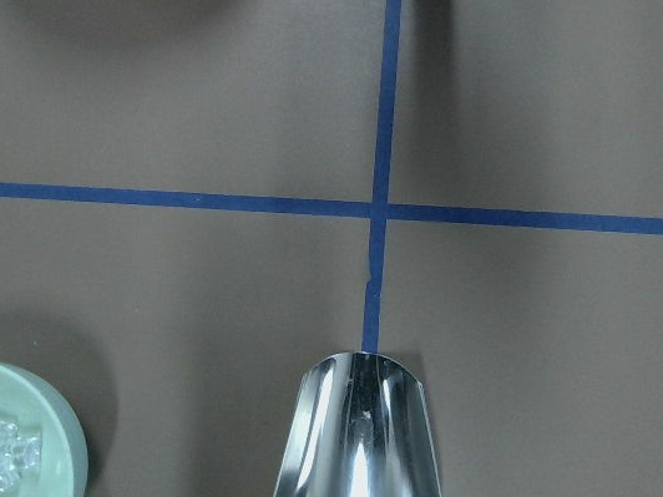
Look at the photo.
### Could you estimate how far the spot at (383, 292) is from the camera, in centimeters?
Roughly 36.4cm

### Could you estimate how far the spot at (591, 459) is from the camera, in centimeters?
Roughly 34.7cm

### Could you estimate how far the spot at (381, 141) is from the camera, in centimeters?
Roughly 37.1cm

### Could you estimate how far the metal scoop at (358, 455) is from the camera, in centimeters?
Roughly 33.4cm

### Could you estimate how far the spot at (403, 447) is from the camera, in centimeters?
Roughly 33.6cm

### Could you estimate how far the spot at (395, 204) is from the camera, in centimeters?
Roughly 36.8cm

